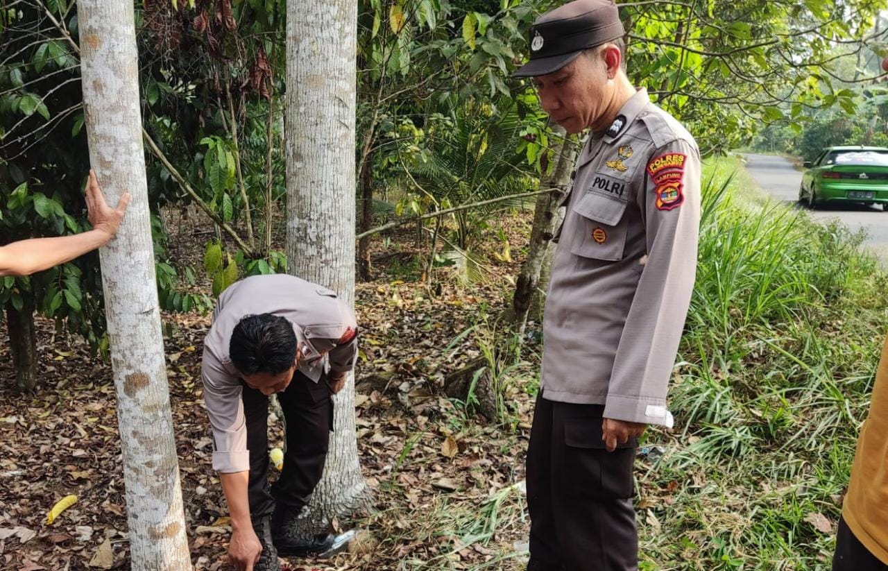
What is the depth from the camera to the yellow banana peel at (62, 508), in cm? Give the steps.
Edge pixels: (45, 523), (77, 495)
Physical span across the view ≈ 21.4 cm
Span in pixels = √((77 - 45)² + (523 - 495)²) = 43 px
Focal length ≈ 680 px
Distance = focal length · physical span / span in pixels = 680 · 21.4 / 43 = 338.4 cm
